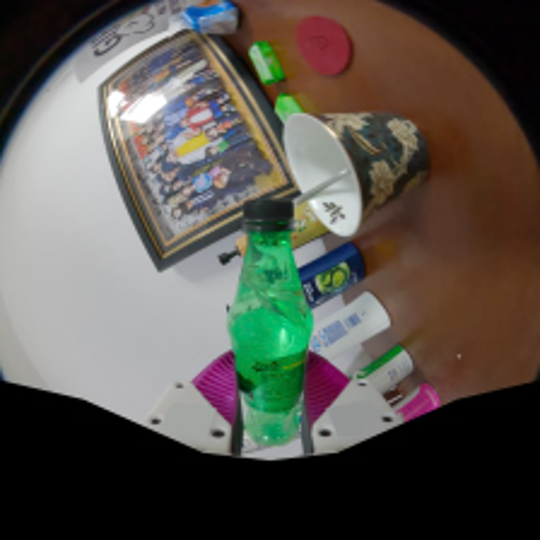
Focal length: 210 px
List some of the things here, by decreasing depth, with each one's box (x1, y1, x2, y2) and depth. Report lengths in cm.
framed group photo: [99, 31, 299, 270]; 32.4 cm
white cylindrical bottle: [309, 292, 391, 359]; 32.3 cm
blue and white package: [299, 243, 366, 309]; 32.1 cm
white cylindrical bottle: [354, 345, 415, 393]; 27.7 cm
bright green small package: [275, 94, 304, 123]; 24.0 cm
floral paper cup: [284, 113, 429, 236]; 9.9 cm

